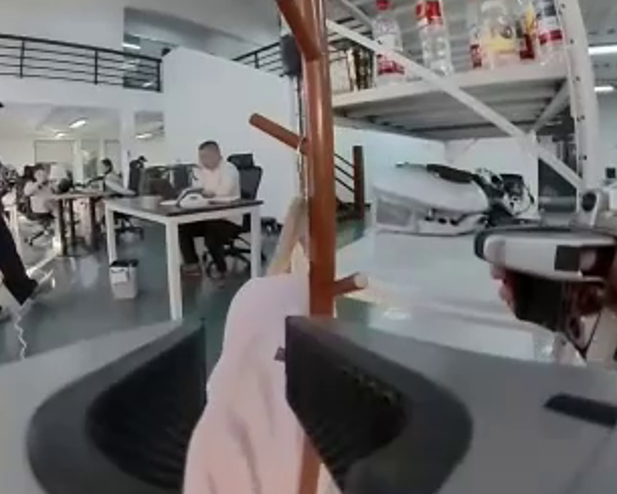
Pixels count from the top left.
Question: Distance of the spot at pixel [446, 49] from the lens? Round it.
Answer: 2 ft.

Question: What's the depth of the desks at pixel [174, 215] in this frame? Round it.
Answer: 5 ft.

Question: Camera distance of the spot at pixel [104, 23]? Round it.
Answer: 13 ft.

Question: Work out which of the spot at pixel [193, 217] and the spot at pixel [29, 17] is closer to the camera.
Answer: The spot at pixel [193, 217].

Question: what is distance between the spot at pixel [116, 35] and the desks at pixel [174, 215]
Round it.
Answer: 18 ft.

